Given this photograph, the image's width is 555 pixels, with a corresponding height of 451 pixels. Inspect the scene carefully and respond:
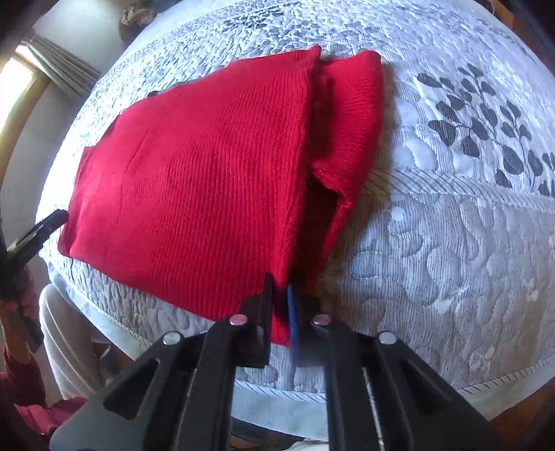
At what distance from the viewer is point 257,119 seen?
141mm

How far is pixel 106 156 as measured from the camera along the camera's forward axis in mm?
241

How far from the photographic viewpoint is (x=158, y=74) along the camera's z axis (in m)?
0.311

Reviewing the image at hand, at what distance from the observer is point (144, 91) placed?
30.1 cm

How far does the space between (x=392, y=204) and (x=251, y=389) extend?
0.165 metres

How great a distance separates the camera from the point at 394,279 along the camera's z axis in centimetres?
11.1

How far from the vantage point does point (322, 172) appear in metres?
0.111

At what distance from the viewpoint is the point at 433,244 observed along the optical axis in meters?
0.106

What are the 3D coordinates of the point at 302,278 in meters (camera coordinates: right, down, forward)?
(0.014, 0.029, 0.119)

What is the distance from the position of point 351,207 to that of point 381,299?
0.059m

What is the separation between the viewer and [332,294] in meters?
0.123

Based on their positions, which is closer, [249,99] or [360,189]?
[360,189]

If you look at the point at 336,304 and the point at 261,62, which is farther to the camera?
the point at 261,62

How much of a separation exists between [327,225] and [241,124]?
3.87 inches

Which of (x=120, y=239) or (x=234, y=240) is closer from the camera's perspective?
(x=234, y=240)

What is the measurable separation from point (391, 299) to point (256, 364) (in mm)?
88

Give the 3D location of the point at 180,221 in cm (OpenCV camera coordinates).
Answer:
(-7.3, -0.5, 14.8)
